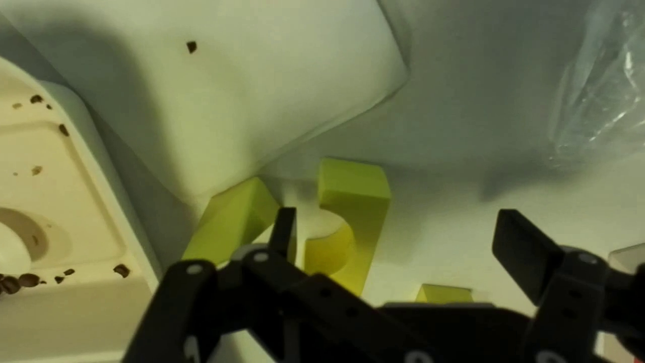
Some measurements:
> Give the pixel coordinates of a white napkin.
[302, 65]
> At which pixel can you see a yellow wedge block, and how far away, in millimetres?
[227, 222], 157 millimetres
